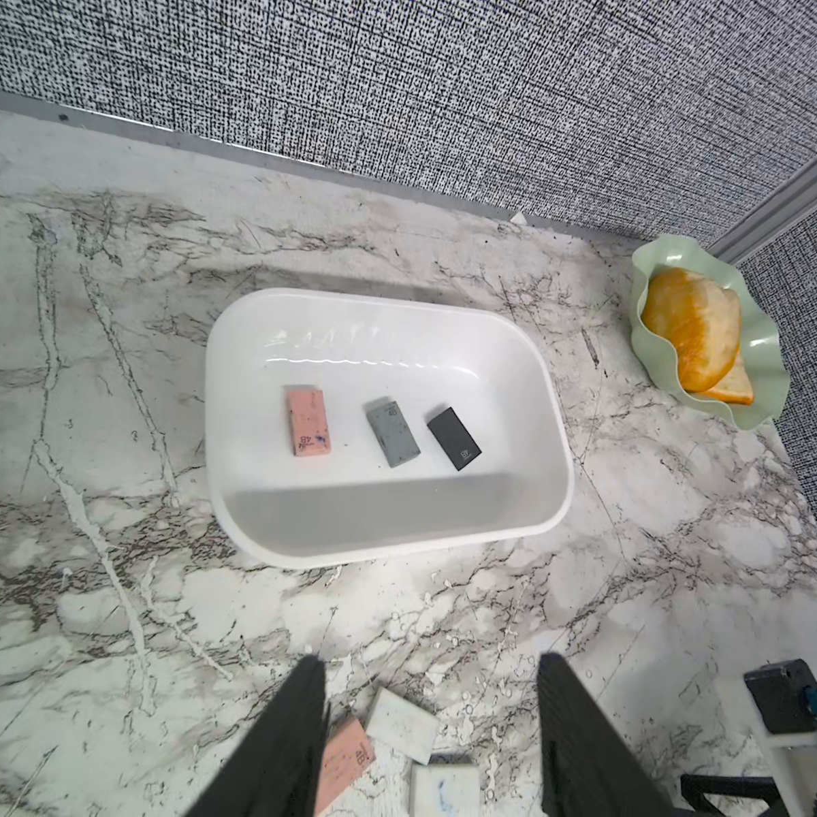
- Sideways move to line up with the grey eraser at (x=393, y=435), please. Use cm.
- Left: 2.2 centimeters.
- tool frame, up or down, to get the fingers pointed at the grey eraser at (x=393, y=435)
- Down.
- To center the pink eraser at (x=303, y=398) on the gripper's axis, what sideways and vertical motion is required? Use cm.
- Left: 8.4 centimeters; down: 4.7 centimeters.
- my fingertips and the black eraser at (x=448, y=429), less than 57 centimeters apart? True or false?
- True.
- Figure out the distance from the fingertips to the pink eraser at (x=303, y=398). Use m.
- Roughly 0.247 meters.
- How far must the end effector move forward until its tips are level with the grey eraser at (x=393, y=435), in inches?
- Roughly 9.2 inches.
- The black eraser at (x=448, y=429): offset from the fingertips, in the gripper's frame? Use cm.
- Right: 1.9 centimeters; down: 8.5 centimeters; forward: 25.5 centimeters.
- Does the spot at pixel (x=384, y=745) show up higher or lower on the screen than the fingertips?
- Lower.
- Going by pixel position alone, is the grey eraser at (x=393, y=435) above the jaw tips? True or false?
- True.
